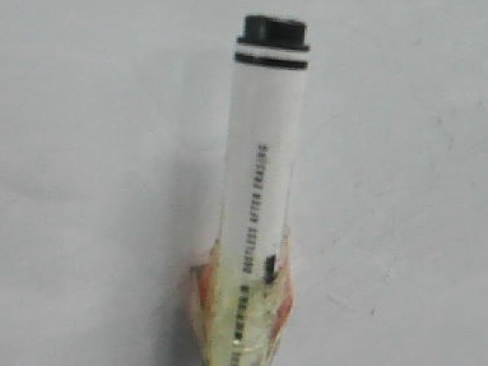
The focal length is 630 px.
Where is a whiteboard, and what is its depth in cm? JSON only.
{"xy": [40, 137], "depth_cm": 12.2}
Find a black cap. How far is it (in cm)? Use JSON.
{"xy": [273, 32], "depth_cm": 12.2}
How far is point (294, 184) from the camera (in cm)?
15.1
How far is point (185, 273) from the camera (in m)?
0.150
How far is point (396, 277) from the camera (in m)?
0.183
